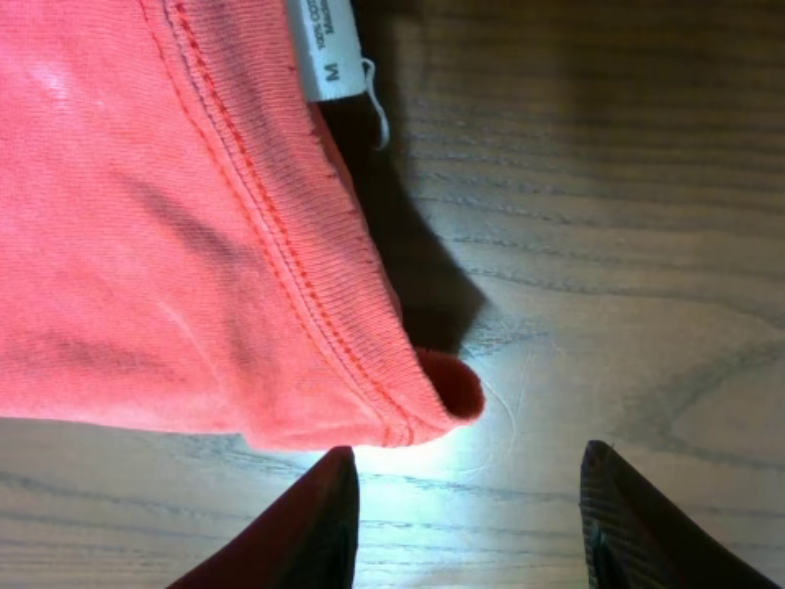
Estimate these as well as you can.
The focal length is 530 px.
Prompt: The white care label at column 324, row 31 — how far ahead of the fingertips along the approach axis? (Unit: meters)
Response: 0.053 meters

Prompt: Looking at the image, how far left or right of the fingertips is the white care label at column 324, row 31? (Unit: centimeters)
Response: 3.0 centimeters to the left

